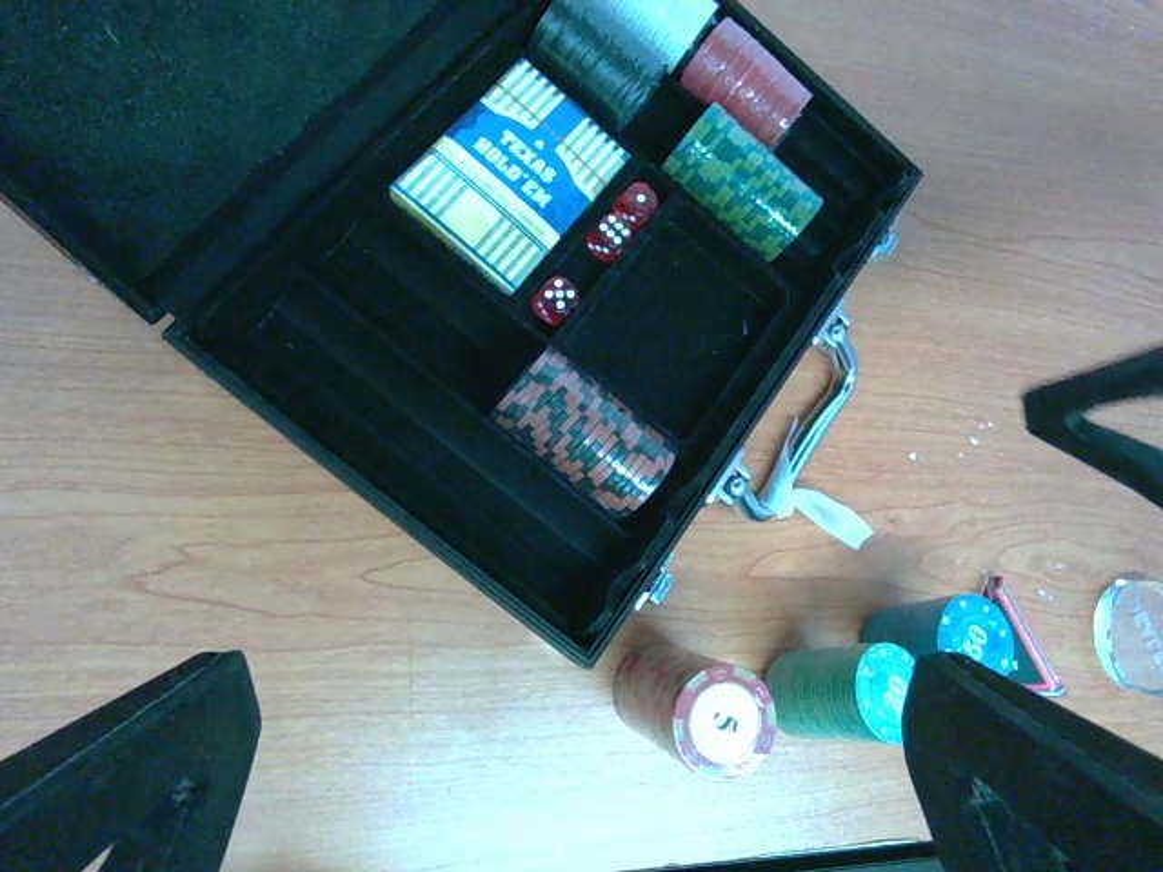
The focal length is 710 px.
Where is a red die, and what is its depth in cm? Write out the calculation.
Position in the image: (558, 298)
Edge pixels: (539, 317), (573, 284)
Size in the image = √((573 − 539)² + (317 − 284)²) = 47 px
Actual size ≈ 2.1 cm
Depth = focal length × actual size ÷ size in the image = 710 × 2.1 ÷ 47 = 31.7 cm
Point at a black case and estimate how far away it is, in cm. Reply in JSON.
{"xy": [208, 149], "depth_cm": 24.0}
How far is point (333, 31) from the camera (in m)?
0.256
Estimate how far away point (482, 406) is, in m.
0.298
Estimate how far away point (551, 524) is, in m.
0.299
